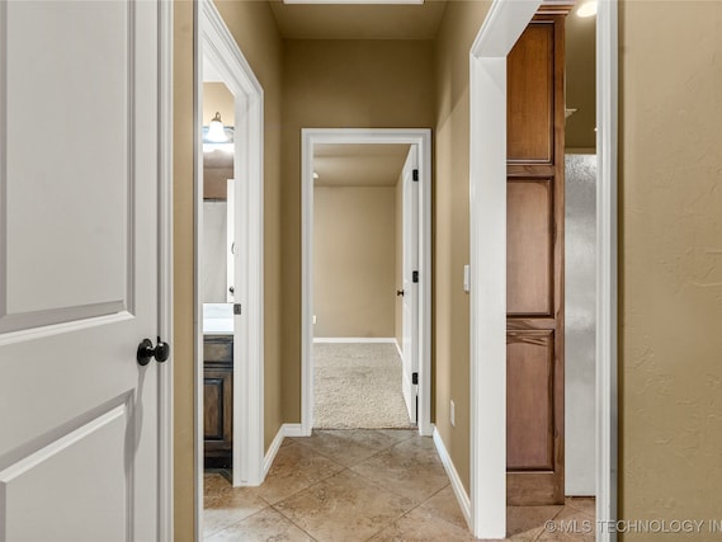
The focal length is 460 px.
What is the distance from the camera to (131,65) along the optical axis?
45.1 inches

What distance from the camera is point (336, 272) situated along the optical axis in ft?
23.6

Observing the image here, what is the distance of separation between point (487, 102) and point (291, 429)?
95.2 inches

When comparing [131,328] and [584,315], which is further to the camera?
[584,315]

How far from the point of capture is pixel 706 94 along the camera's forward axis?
0.70m

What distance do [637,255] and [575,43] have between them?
2.49 meters

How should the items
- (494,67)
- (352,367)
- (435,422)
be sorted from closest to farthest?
(494,67) < (435,422) < (352,367)

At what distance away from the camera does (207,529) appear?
2.06m

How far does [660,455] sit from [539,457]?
1.60 metres

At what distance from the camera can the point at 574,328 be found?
2.32 meters

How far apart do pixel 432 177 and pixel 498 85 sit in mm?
1180

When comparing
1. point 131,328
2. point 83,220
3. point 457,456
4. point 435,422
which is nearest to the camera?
point 83,220

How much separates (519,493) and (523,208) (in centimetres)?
141

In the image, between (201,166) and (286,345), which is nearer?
(201,166)

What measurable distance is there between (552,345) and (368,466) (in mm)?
1274

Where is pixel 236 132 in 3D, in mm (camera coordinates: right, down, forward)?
(-661, -737, 2444)

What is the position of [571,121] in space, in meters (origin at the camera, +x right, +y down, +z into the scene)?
(1.52, -1.08, 3.27)

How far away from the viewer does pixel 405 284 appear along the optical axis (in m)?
3.76

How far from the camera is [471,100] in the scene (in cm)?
203

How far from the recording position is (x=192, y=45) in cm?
156

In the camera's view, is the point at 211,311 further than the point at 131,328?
Yes

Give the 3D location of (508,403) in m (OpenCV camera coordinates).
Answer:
(0.73, 0.65, 2.24)

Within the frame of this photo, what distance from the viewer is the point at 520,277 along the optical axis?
2224 mm
